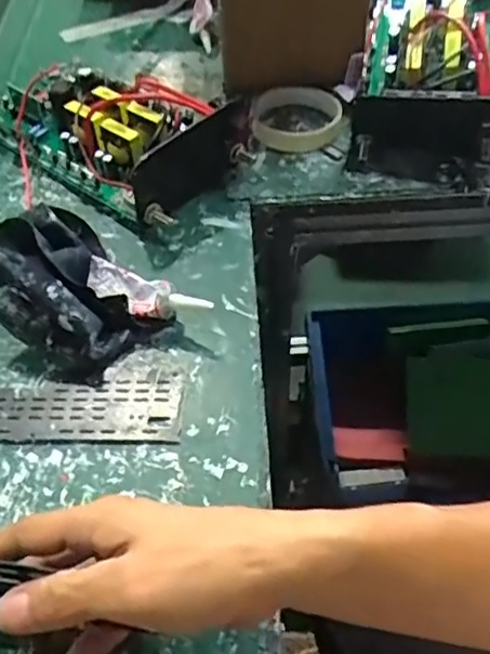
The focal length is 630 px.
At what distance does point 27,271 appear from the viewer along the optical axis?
0.41m

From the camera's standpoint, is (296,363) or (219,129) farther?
(296,363)

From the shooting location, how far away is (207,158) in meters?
0.55

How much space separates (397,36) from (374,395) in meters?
0.63

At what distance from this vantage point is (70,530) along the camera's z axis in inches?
10.85

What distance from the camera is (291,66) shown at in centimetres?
62.1

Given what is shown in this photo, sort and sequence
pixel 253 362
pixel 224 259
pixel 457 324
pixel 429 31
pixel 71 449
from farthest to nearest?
pixel 457 324, pixel 429 31, pixel 224 259, pixel 253 362, pixel 71 449

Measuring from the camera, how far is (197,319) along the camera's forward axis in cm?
45.8

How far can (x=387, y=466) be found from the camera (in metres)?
1.01

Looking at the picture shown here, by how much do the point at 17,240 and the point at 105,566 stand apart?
0.826 ft

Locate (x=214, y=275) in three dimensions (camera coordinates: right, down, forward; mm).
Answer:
(-24, -40, 488)

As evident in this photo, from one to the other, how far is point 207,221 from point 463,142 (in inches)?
9.01

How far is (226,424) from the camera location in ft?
1.33

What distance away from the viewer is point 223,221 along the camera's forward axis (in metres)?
0.53

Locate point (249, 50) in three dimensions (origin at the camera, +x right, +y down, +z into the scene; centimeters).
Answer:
(0.4, -27.1, 61.8)

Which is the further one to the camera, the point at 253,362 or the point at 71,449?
the point at 253,362

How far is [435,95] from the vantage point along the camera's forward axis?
52.6 cm

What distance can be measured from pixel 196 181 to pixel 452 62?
0.799ft

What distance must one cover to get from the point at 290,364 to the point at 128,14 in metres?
0.67

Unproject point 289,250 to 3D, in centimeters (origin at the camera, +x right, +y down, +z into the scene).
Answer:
(4.2, -7.2, 59.4)

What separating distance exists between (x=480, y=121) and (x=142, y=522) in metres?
0.41

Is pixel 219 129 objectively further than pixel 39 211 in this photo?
Yes

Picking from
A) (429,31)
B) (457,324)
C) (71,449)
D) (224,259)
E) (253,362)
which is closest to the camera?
(71,449)
